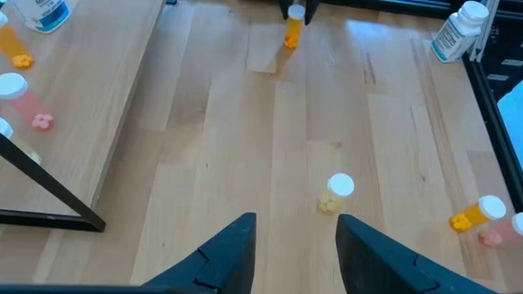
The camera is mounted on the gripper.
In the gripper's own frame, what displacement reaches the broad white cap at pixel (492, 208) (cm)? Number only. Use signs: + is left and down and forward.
[-23.7, 9.6, 21.1]
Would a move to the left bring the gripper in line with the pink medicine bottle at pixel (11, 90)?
Yes.
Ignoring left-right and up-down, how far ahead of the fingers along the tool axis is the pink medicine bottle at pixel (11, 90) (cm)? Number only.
19.1
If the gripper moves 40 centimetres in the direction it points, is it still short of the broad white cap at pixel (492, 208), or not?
No.
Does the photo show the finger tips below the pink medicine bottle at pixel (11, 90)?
Yes.
